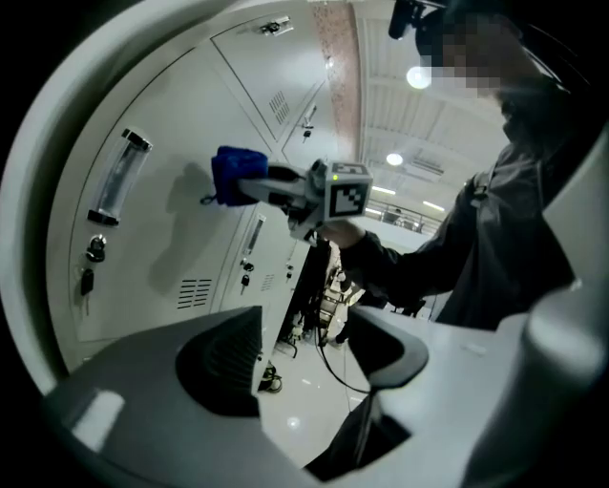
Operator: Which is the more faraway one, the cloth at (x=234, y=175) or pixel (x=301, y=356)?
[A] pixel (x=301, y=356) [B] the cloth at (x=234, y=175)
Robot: [A] pixel (x=301, y=356)
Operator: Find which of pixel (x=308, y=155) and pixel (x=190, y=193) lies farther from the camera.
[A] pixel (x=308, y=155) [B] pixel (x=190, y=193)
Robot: [A] pixel (x=308, y=155)
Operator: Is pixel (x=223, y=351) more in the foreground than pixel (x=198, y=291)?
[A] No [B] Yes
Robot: [B] Yes
